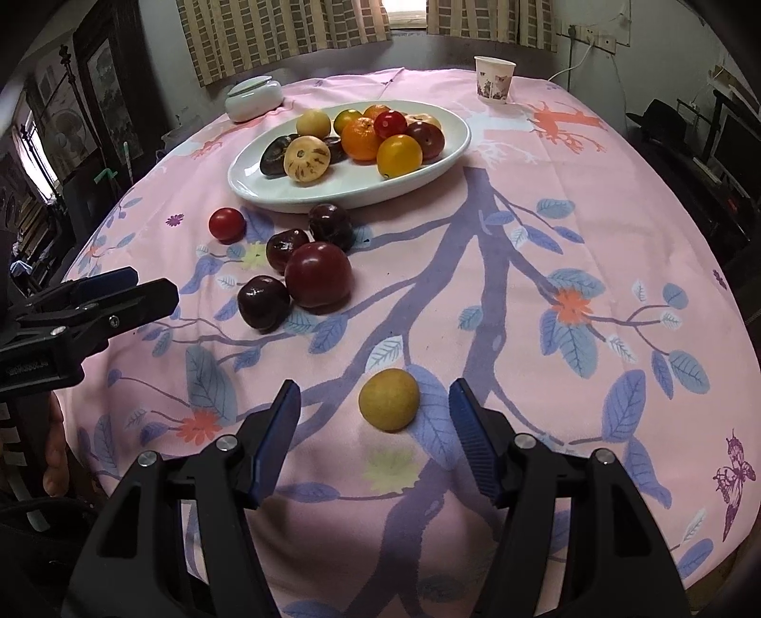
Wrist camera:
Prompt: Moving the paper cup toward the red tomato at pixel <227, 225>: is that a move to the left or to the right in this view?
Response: left

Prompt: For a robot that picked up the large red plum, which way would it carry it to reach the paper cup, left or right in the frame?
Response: right

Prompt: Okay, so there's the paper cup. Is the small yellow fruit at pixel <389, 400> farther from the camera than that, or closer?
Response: closer

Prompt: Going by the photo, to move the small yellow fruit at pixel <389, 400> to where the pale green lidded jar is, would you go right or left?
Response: left

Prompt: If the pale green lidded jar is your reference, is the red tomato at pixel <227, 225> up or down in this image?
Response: down

